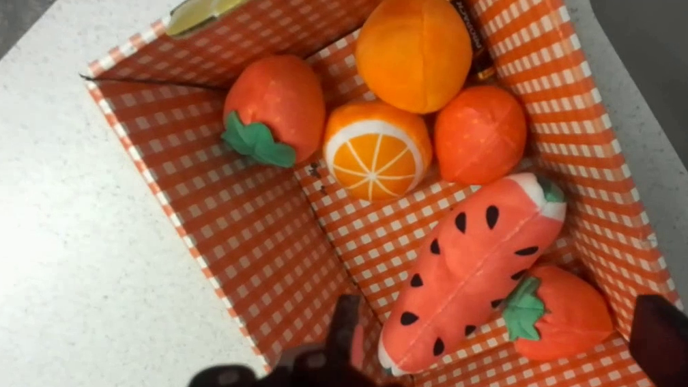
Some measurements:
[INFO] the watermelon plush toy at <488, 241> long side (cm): 13.2
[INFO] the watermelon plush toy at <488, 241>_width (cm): 5.2
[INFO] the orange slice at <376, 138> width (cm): 5.4
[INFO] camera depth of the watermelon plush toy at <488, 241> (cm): 24.8
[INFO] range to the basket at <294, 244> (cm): 27.8
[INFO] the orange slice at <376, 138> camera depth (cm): 24.3
